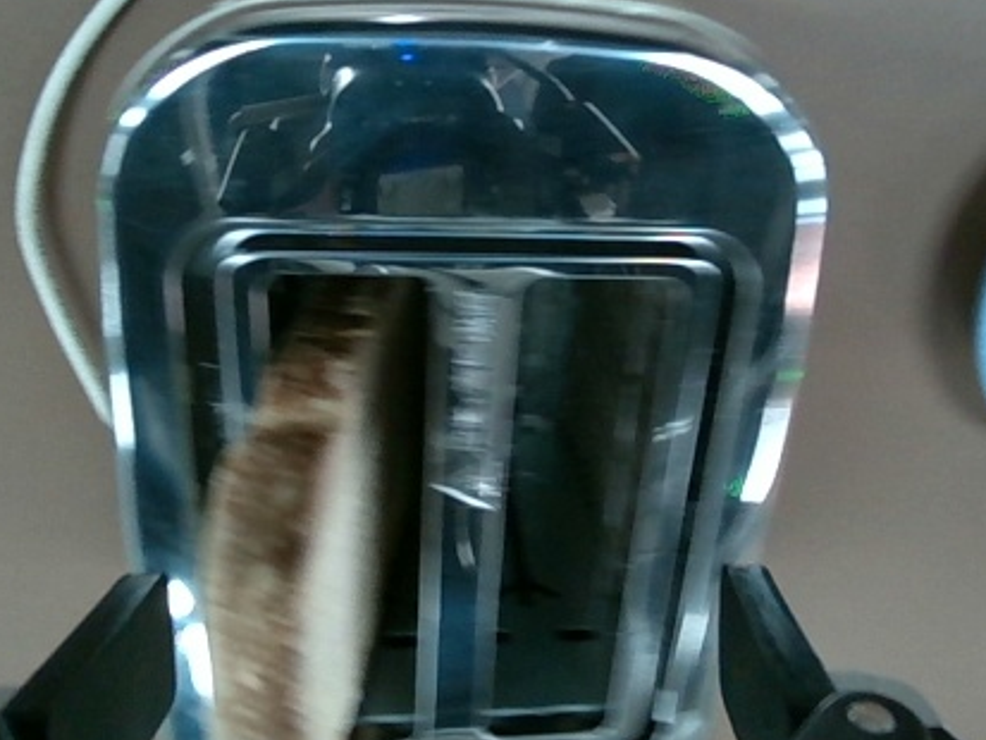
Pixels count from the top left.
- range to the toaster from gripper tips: 0.088 meters
